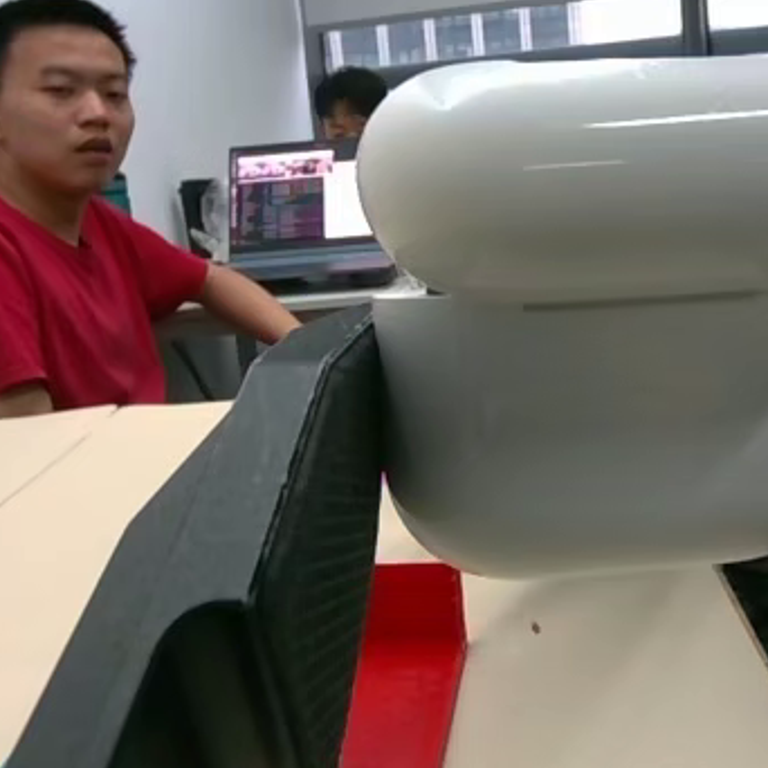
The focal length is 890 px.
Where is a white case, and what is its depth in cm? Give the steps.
Pixel: (638, 304)
Opposite edges: (638, 61), (653, 564)
Span in the image = √((653 − 638)² + (564 − 61)²) = 503 px
True span ≈ 5.0 cm
Depth = focal length × true span / span in the image = 890 × 5.0 / 503 = 8.8 cm
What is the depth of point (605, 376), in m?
0.088
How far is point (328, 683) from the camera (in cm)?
7.0
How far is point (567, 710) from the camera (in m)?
0.337
